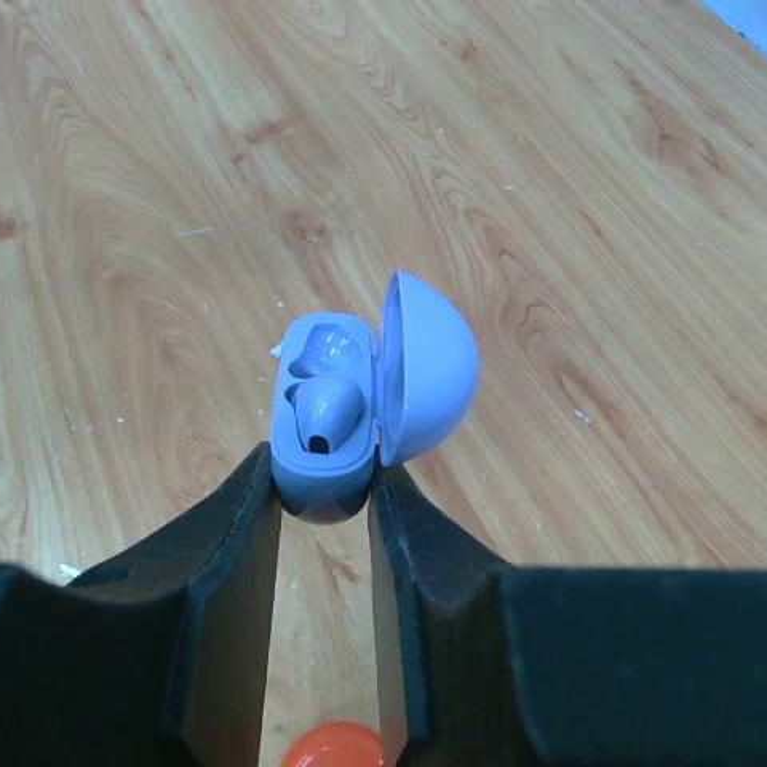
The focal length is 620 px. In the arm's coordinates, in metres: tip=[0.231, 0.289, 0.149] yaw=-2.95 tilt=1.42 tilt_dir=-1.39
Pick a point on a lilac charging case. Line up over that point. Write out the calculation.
Lilac charging case: pixel (416, 376)
Going straight down, the gripper lands at: (326, 460)
Error right in the image ~ 0.013 m
Error up in the image ~ -0.003 m
Image right, in the arm's axes = (cos(yaw), sin(yaw)) = (cos(-2.95), sin(-2.95)) = (-0.982, -0.190)
Image up, in the arm's axes = (-sin(yaw), cos(yaw)) = (0.190, -0.982)
Move = error right * image right + error up * image up = 0.013 * (-0.982, -0.190) + (-0.003) * (0.190, -0.982) = (-0.013, 0.000) m
Goal = tip + move = (0.231, 0.289) + (-0.013, 0.000) = (0.218, 0.289) m
Length of the move = sqrt((-0.013)**2 + 0.000**2) = 0.013 m
Lined up already (within 0.02 m)? 0.013 < 0.02, so yes
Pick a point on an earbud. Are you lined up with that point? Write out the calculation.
Earbud: pixel (328, 403)
Going straight down, the gripper lands at: (326, 460)
Error right in the image ~ -0.003 m
Error up in the image ~ -0.004 m
Image right, in the arm's axes = (cos(yaw), sin(yaw)) = (cos(-2.95), sin(-2.95)) = (-0.982, -0.190)
Image up, in the arm's axes = (-sin(yaw), cos(yaw)) = (0.190, -0.982)
Move = error right * image right + error up * image up = -0.003 * (-0.982, -0.190) + (-0.004) * (0.190, -0.982) = (0.002, 0.004) m
Goal = tip + move = (0.231, 0.289) + (0.002, 0.004) = (0.233, 0.293) m
Length of the move = sqrt(0.002**2 + 0.004**2) = 0.004 m
Lined up (within 0.02 m)? 0.004 < 0.02, so yes
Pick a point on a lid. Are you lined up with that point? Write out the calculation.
Lid: pixel (427, 342)
Going straight down, the gripper lands at: (326, 460)
Error right in the image ~ 0.015 m
Error up in the image ~ 0.005 m
Image right, in the arm's axes = (cos(yaw), sin(yaw)) = (cos(-2.95), sin(-2.95)) = (-0.982, -0.190)
Image up, in the arm's axes = (-sin(yaw), cos(yaw)) = (0.190, -0.982)
Move = error right * image right + error up * image up = 0.015 * (-0.982, -0.190) + 0.005 * (0.190, -0.982) = (-0.014, -0.008) m
Goal = tip + move = (0.231, 0.289) + (-0.014, -0.008) = (0.217, 0.281) m
Length of the move = sqrt((-0.014)**2 + (-0.008)**2) = 0.016 m
Lined up (within 0.02 m)? 0.016 < 0.02, so yes
